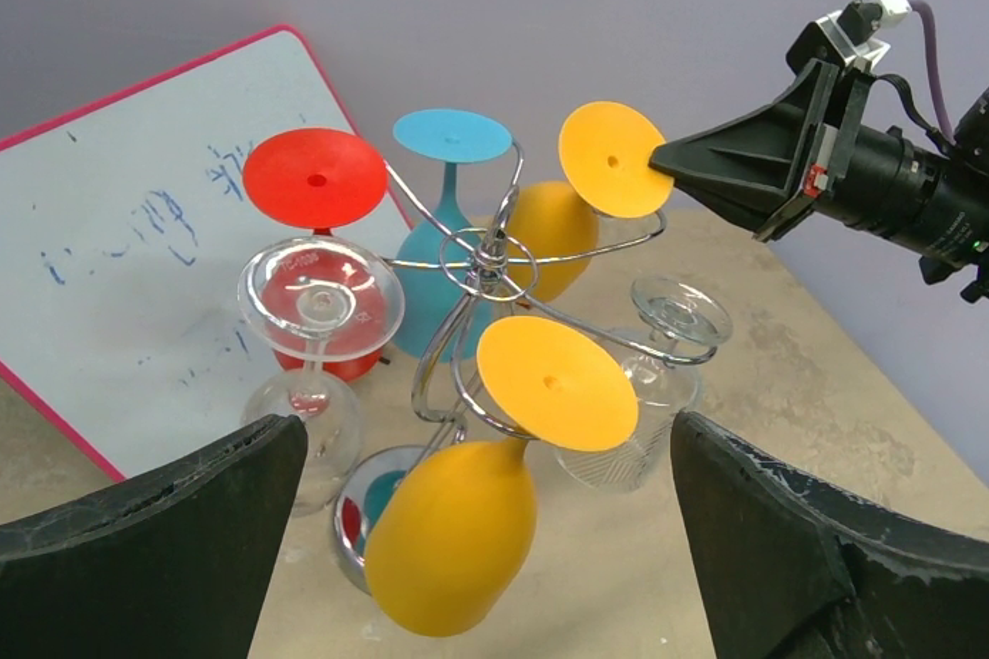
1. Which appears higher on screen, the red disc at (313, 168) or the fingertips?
The red disc at (313, 168)
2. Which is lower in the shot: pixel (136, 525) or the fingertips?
Pixel (136, 525)
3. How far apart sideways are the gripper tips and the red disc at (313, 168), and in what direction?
10.2 centimeters left
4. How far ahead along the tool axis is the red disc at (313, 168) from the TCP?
About 20.2 centimeters
